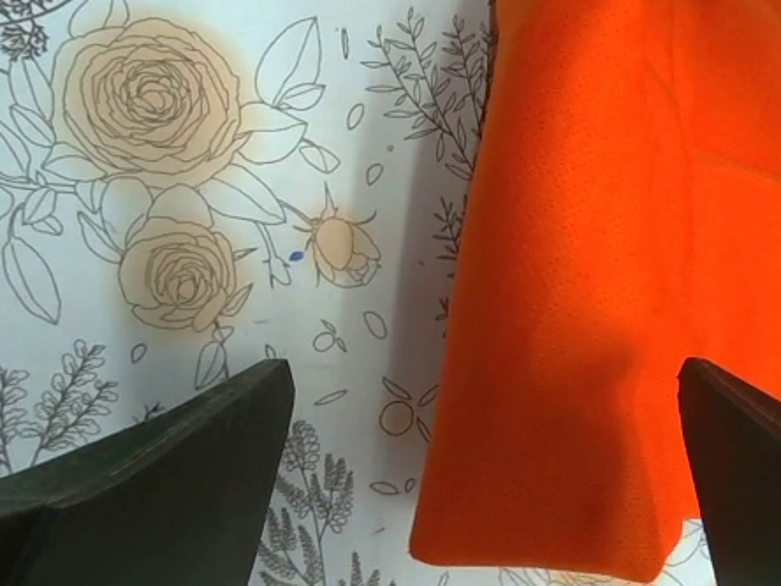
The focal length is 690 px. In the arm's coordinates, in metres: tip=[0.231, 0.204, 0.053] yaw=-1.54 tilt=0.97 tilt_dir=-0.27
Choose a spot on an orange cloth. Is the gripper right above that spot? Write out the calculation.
Orange cloth: at (764, 161)
Spot straight below the gripper: (468, 373)
Error right in the image ≈ 0.109 m
Error up in the image ≈ 0.062 m
Image right, in the arm's axes = (cos(yaw), sin(yaw)) = (cos(-1.54), sin(-1.54)) = (0.031, -1.000)
Image up, in the arm's axes = (-sin(yaw), cos(yaw)) = (1.000, 0.031)
Move = error right · image right + error up · image up = 0.109 · (0.031, -1.000) + 0.062 · (1.000, 0.031) = (0.065, -0.107) m
Goal = tip + move = (0.231, 0.204) + (0.065, -0.107) = (0.296, 0.097) m
Length of the move = √(0.065² + (-0.107)²) = 0.125 m
Lined up (within 0.02 m)? 0.125 ≥ 0.02, so no
